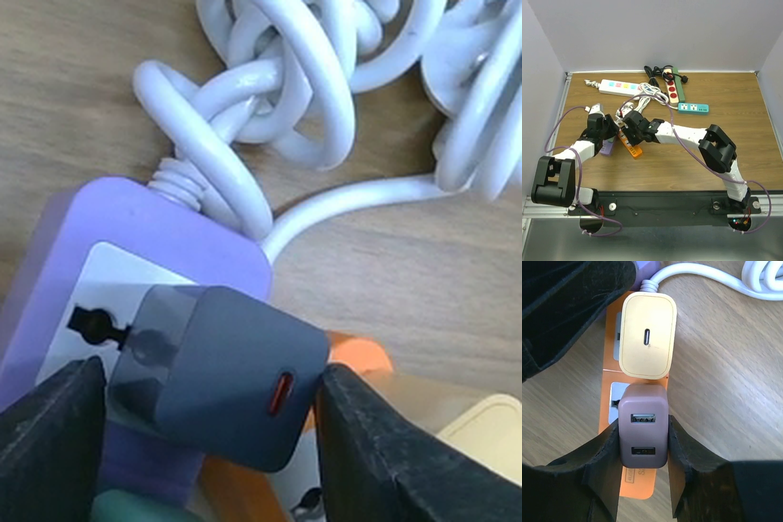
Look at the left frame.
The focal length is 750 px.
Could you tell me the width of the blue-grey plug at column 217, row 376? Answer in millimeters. 38 millimeters
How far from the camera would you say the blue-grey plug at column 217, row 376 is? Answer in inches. 5.2 inches
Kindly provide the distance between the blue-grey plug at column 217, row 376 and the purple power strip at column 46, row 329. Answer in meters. 0.038 meters
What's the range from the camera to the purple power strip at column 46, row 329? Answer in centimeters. 14.6 centimeters
